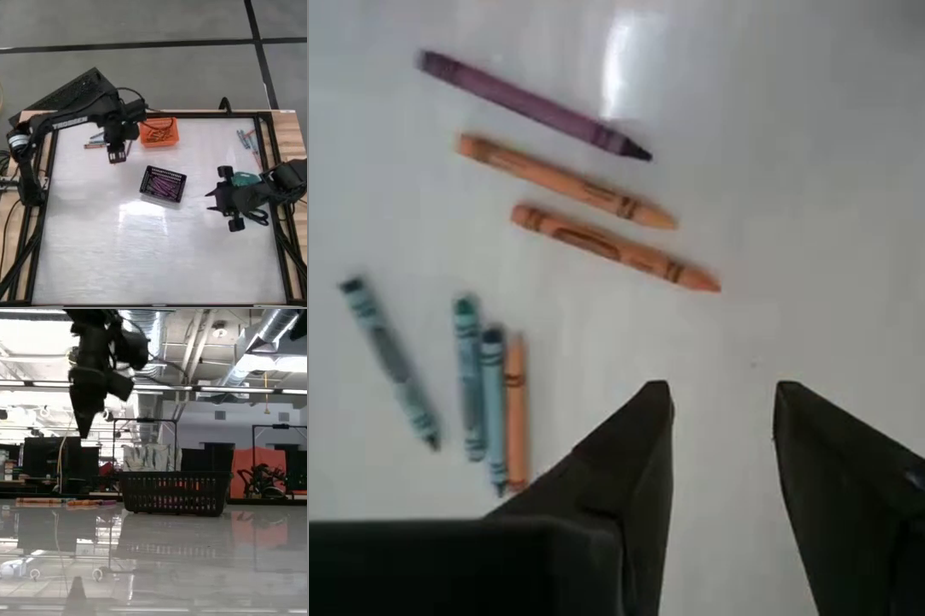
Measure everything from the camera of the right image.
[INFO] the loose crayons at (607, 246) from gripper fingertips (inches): 5
